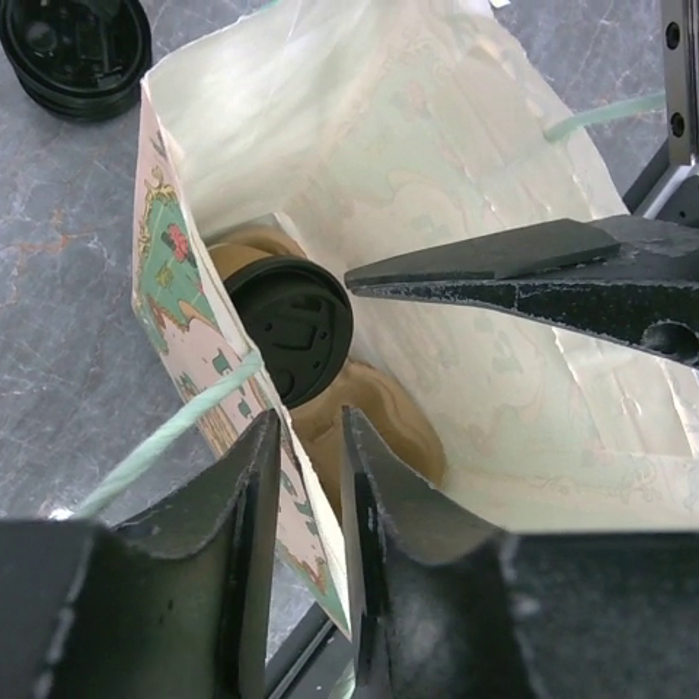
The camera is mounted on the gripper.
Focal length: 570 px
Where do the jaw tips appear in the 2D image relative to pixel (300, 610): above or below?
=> Above
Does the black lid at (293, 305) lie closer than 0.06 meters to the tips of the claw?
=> No
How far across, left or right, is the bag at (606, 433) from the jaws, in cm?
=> 11.9 centimeters right
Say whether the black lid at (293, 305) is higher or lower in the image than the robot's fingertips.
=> Higher
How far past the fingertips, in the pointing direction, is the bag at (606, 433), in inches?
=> 1.5 inches
